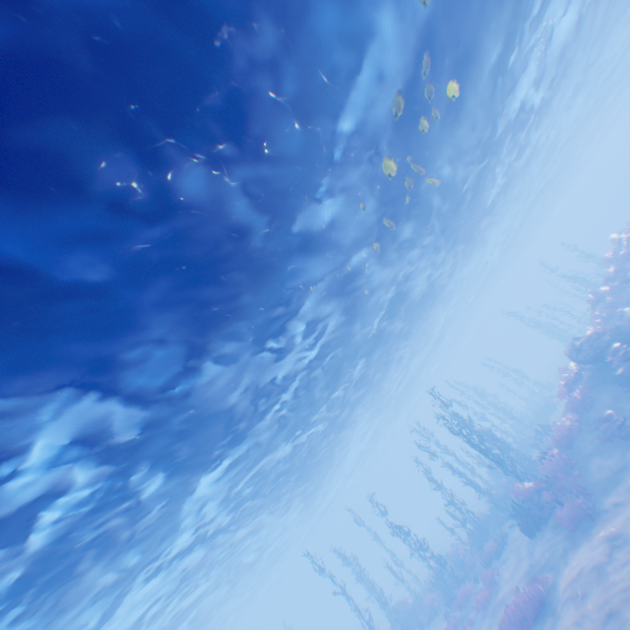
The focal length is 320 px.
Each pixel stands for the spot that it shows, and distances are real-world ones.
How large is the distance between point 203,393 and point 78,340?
491cm

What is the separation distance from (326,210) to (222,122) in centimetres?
459

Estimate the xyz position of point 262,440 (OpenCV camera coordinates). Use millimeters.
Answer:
(-2860, 6817, 17109)

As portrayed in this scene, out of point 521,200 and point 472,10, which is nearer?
point 472,10

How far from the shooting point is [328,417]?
2409 centimetres

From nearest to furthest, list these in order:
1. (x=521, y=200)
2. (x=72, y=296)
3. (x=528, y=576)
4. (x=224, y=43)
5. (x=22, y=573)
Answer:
(x=224, y=43) < (x=72, y=296) < (x=22, y=573) < (x=528, y=576) < (x=521, y=200)

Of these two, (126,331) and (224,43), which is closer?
(224,43)

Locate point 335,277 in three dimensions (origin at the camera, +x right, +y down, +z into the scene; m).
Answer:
(0.85, -1.60, 13.28)

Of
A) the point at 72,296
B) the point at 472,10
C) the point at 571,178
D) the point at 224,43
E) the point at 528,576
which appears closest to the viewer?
the point at 224,43

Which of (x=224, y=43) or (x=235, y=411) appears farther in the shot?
(x=235, y=411)

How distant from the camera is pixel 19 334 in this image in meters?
5.89

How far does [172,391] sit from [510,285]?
88543mm

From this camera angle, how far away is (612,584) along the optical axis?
9.23 meters

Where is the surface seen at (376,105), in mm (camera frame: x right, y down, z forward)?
(1859, -6319, 9516)

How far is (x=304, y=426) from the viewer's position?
21.1m

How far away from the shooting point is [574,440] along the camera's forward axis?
15.4m

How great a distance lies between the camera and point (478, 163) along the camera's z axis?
59.8 feet

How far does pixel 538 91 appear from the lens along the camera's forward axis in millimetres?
18938

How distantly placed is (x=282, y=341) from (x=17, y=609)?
12.0 meters

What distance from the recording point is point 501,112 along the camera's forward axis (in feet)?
54.5

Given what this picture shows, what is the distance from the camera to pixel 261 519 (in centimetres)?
2594

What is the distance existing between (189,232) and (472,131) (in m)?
15.0

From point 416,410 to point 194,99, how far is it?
272ft
